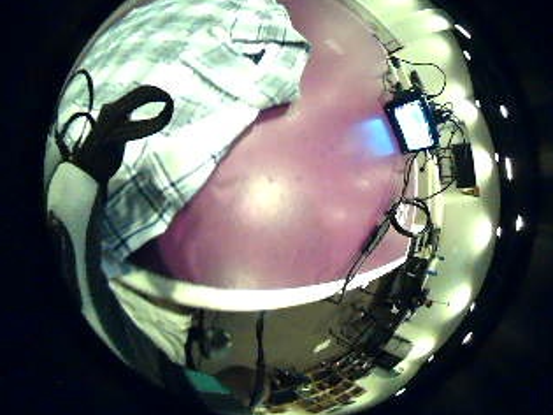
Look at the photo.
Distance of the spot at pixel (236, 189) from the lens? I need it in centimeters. Roughly 9.2 centimeters
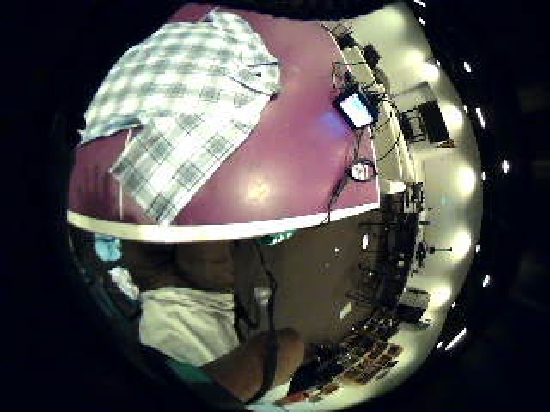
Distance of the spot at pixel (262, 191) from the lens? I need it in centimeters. Roughly 21.4 centimeters
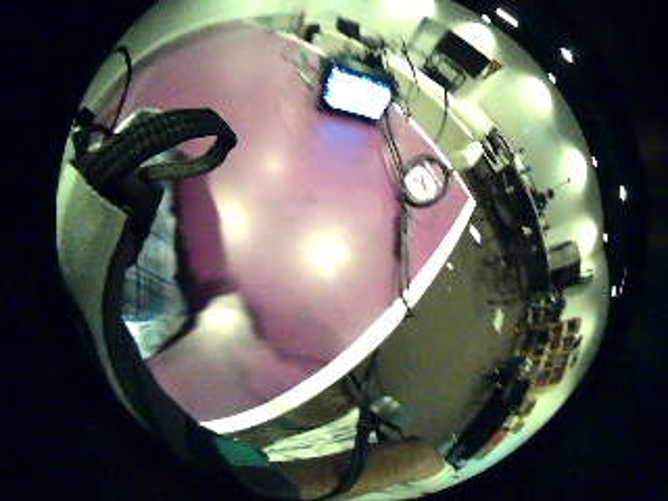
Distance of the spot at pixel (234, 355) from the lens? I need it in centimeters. Roughly 10.5 centimeters
